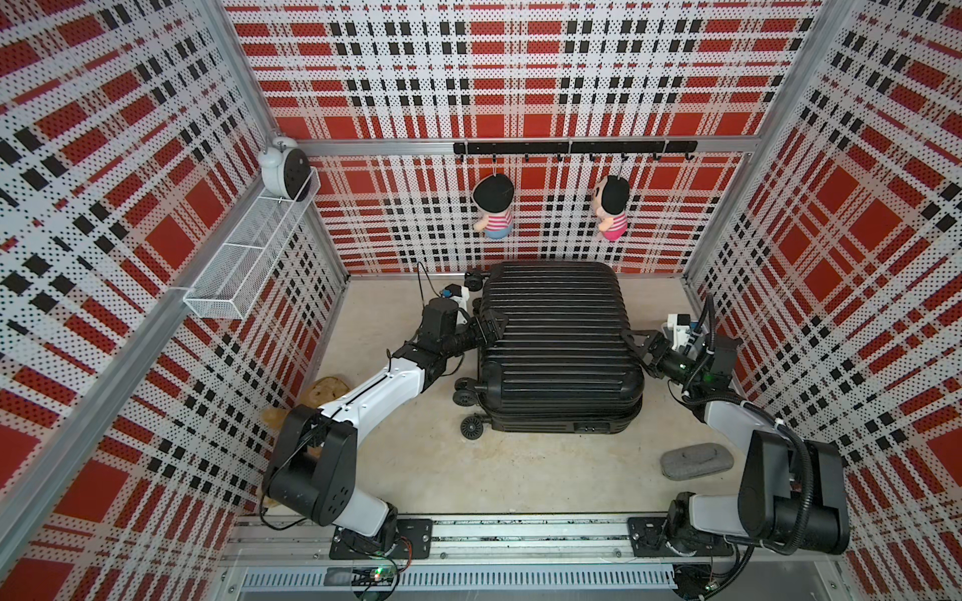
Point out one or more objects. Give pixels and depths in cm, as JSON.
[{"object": "doll with pink skirt", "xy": [612, 193], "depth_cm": 97.5}, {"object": "doll with blue shorts", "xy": [493, 194], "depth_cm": 94.1}]
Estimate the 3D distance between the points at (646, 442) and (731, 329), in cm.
46.1
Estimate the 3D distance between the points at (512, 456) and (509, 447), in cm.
2.4
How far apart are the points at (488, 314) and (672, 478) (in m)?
0.542
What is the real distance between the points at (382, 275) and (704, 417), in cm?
105.2
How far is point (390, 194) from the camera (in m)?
1.046
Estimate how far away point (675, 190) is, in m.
1.044
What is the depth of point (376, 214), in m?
1.100
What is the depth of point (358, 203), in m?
1.062
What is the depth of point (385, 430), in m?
0.923
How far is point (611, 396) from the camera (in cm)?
74.5
